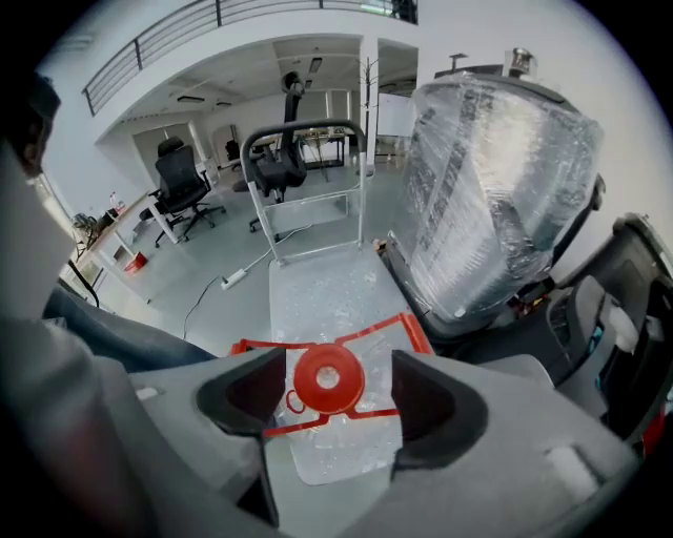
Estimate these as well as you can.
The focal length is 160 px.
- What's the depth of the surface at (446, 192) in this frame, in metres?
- I'd say 0.432 m.
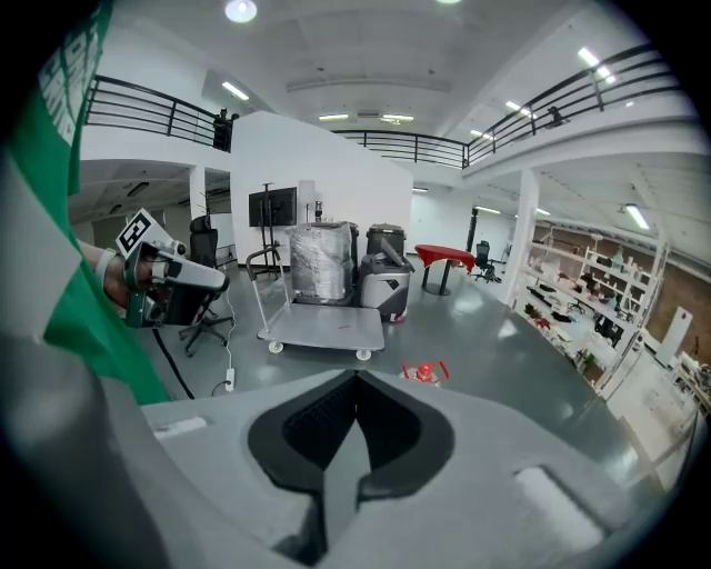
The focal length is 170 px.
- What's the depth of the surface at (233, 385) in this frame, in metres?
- I'd say 1.002 m.
